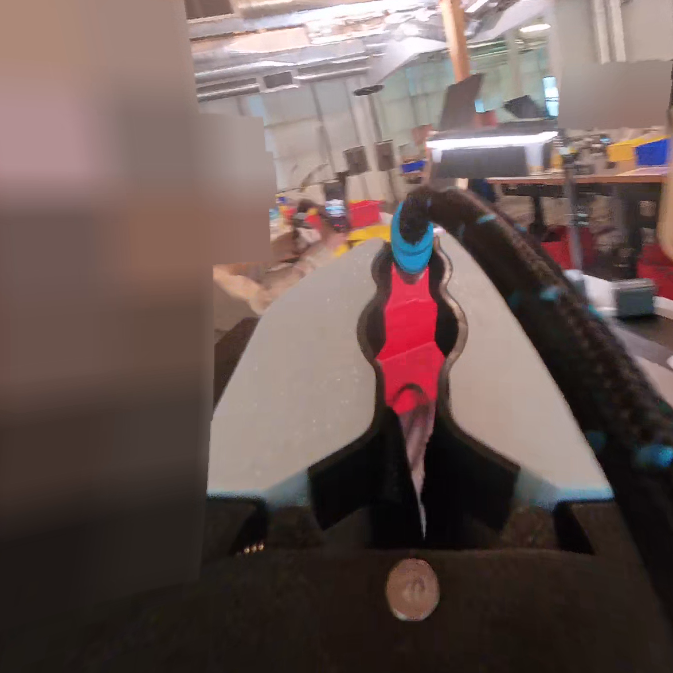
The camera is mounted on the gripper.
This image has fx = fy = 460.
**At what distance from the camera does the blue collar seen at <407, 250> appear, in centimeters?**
11.5 cm

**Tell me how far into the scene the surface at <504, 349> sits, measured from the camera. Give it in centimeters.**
8.4 cm

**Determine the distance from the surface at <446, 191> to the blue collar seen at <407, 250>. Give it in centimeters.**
3.1 cm

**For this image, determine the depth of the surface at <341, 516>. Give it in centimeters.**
8.0 cm

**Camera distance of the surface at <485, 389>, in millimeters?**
78 mm

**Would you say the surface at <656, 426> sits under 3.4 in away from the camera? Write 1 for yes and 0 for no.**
1

